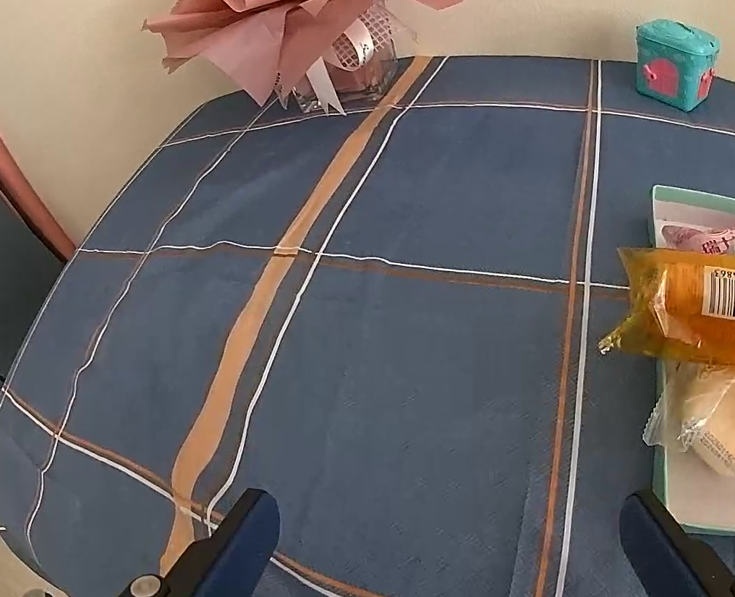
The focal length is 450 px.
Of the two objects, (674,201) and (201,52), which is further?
(201,52)

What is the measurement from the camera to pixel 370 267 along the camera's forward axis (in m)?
0.325

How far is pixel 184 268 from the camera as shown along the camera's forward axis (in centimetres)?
40.2

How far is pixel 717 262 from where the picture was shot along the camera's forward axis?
15.5 centimetres

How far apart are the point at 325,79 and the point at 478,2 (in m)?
0.237

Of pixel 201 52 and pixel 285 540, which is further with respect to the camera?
pixel 201 52

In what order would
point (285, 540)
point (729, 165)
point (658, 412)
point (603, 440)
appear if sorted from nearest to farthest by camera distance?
point (658, 412) < point (603, 440) < point (285, 540) < point (729, 165)

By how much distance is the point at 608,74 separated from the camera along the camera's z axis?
1.407 feet

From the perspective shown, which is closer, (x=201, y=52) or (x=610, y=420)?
(x=610, y=420)

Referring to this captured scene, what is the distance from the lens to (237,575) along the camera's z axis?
0.258ft

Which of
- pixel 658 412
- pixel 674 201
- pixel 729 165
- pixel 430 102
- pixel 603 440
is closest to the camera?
pixel 658 412

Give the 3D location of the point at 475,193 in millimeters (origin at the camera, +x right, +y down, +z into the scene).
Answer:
(83, -86, 342)

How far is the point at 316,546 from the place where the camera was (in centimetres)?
21.2

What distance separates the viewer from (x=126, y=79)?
0.736m

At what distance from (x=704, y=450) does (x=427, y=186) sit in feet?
0.938

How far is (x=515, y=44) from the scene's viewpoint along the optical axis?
0.496m

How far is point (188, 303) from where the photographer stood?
0.368m

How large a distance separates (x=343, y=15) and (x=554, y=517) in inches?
16.25

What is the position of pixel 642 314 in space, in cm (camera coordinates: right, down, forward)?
(12.1, 0.4, 17.1)

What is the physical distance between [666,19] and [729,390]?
496 millimetres

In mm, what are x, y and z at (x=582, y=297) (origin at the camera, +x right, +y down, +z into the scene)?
(134, -4, 257)

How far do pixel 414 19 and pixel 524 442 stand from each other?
55.2cm

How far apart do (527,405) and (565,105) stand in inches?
12.88
